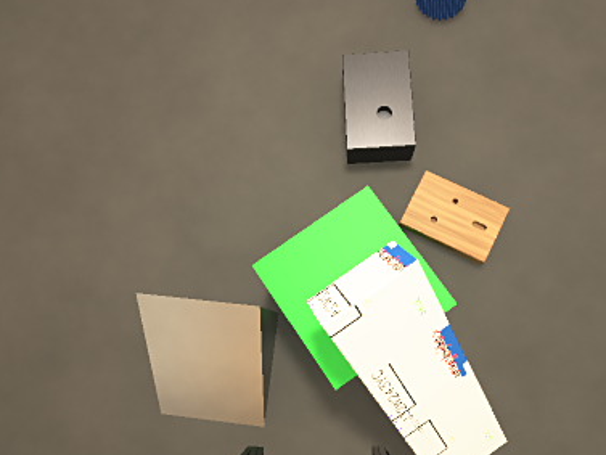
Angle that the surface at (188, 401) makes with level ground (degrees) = 39
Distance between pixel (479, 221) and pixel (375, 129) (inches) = 4
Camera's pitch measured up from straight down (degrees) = 16
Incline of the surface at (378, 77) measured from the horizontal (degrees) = 0
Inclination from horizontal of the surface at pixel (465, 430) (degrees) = 41
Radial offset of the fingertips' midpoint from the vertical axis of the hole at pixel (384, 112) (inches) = 8
